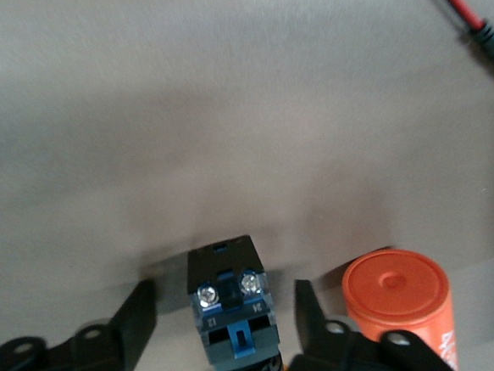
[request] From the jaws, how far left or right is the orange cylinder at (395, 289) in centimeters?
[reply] right by 7.7 centimeters
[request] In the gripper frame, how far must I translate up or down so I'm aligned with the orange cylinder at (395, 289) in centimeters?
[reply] up by 1.0 centimeters
